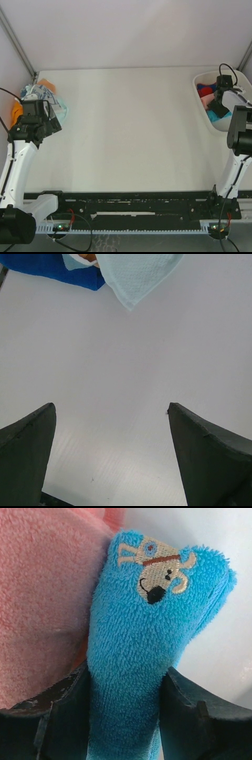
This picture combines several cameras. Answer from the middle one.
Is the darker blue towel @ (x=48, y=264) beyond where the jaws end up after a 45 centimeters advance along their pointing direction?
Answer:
No.
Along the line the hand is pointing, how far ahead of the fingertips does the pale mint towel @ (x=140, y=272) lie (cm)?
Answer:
22.2 centimeters.
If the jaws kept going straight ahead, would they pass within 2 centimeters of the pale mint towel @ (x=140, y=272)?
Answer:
No.
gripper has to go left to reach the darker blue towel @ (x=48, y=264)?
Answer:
Yes.
